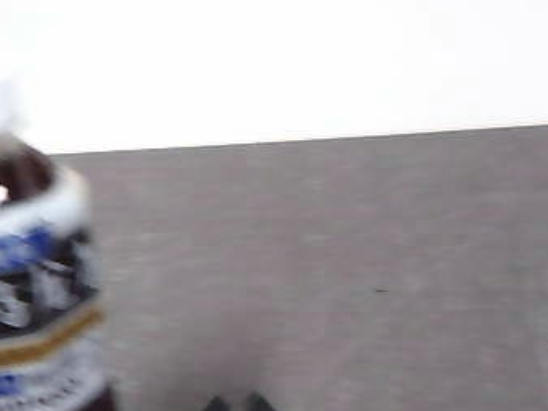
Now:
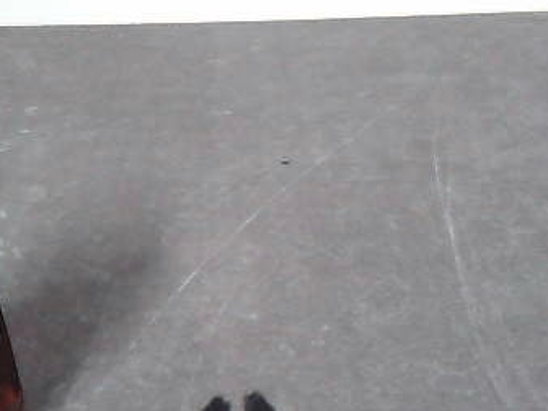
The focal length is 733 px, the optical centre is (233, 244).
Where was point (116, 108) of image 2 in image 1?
[221, 234]
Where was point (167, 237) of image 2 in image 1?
[270, 371]
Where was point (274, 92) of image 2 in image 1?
[368, 214]
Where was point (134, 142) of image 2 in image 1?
[238, 270]
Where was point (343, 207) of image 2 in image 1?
[437, 341]
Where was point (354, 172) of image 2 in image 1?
[448, 301]
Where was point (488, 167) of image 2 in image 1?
out of view
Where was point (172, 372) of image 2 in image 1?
out of view
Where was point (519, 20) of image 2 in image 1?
out of view
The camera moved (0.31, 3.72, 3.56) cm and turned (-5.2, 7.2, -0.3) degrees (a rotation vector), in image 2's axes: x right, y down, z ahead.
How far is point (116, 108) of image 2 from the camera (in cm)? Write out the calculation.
In image 1: (221, 234)
Lens distortion: small
Without the rotation = (221, 234) rotated by (5.2, -7.2, 0.3) degrees = (128, 166)
Parallax in y = 166 − 108 = 58 px
Pixels from centre = 166 − 244 = -78 px
Depth = (focal length × move down − pixels from centre × move ahead) ÷ parallax = (733 × 3.72 − (-78) × 3.56) ÷ 58 = (2726.76 − (-277.68)) ÷ 58 = 3004.44 ÷ 58 = 51.8 cm
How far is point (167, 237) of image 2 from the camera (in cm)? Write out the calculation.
In image 1: (270, 371)
Lens distortion: small
Without the rotation = (270, 371) rotated by (5.2, -7.2, 0.3) degrees = (177, 303)
Parallax in y = 303 − 237 = 66 px
Pixels from centre = 303 − 244 = 59 px
Depth = (focal length × move down − pixels from centre × move ahead) ÷ parallax = (733 × 3.72 − 59 × 3.56) ÷ 66 = (2726.76 − 210.04) ÷ 66 = 2516.72 ÷ 66 = 38.1 cm
